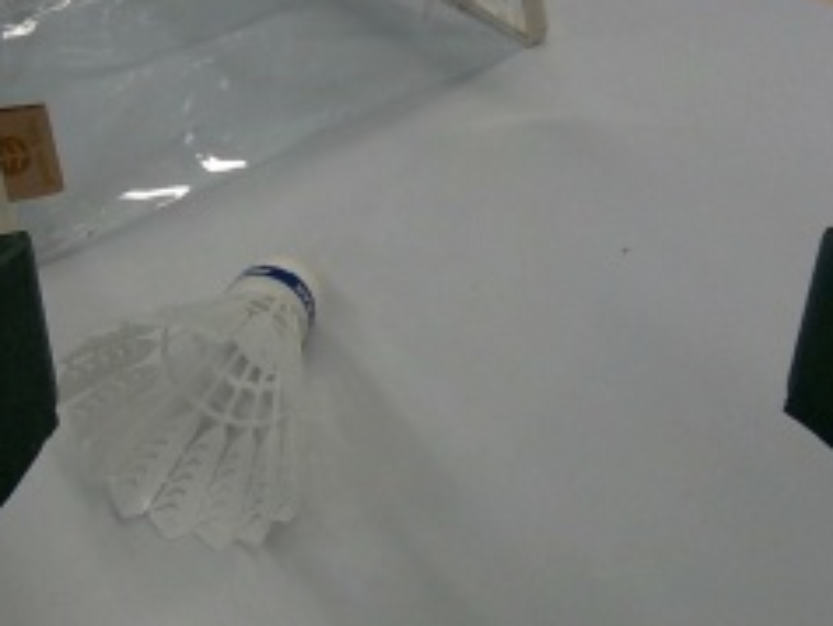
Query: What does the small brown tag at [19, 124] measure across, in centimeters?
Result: 1.6 cm.
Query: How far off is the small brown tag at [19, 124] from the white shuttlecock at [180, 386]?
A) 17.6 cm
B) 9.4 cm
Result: B)
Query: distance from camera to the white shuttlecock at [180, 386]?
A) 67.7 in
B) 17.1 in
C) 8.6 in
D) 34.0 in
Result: C)
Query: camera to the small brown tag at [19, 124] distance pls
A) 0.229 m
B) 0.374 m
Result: A)
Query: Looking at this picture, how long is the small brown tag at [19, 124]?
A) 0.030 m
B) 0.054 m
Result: A)
